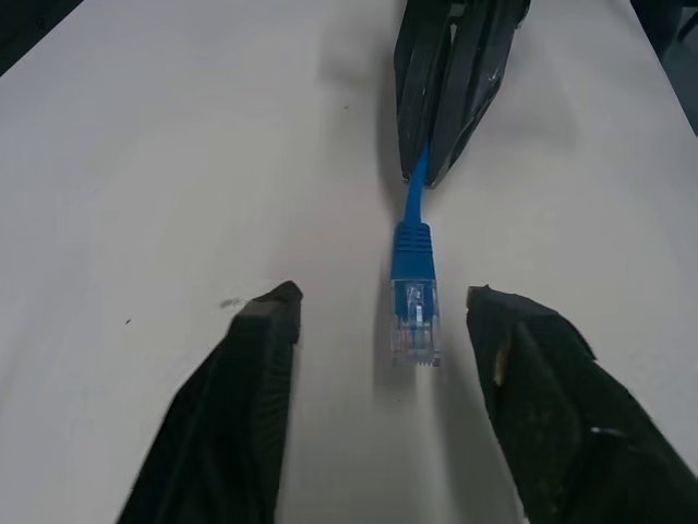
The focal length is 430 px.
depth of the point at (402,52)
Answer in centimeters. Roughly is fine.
About 14 cm from the camera.
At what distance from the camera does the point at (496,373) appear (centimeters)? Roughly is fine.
The depth is 8 cm.
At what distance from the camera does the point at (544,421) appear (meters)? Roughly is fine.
I'd say 0.07 m.
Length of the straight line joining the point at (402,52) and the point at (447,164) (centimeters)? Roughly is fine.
Looks like 4 cm.
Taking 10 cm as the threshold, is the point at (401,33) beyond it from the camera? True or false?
true
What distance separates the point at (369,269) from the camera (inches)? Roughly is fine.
5 in.
